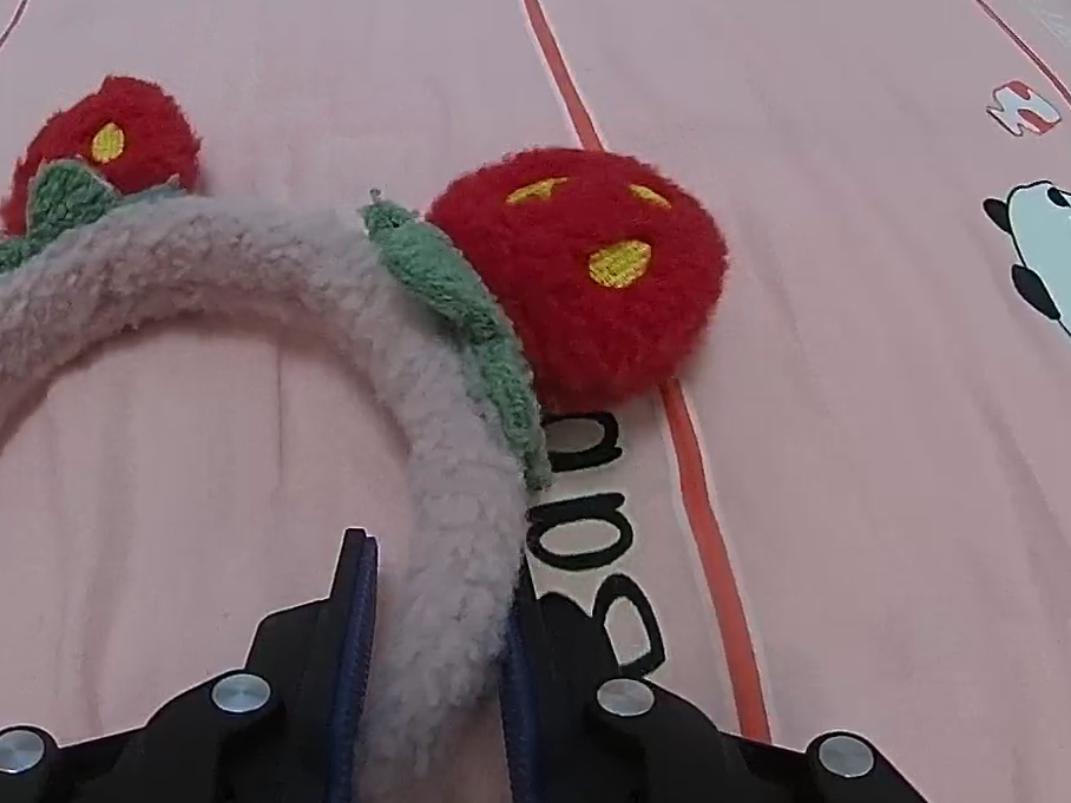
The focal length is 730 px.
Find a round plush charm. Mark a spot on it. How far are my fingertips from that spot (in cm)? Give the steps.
Where the fingertips would meet: at (435, 590), depth ~ 12.9 cm
Round plush charm: at (604, 264), depth ~ 13.3 cm
Forward = object depth - fingertip depth = 13.3 - 12.9 = 0.4 cm
Right of the fingertips ~ 3.2 cm
Down from the fingertips ~ -6.0 cm
Total distance = sqrt(forward**2 + right**2 + down**2) = sqrt(0.4**2 + 3.2**2 + (-6.0)**2) = 6.8 cm
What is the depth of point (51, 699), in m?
0.127
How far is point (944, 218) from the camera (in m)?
0.175
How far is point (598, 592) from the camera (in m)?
0.133
